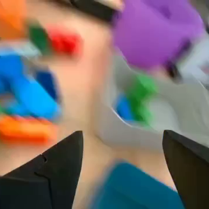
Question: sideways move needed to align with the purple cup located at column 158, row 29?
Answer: right 8.6cm

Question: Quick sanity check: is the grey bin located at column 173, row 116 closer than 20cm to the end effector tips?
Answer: no

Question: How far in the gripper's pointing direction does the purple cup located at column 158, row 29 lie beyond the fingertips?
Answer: about 26.6cm

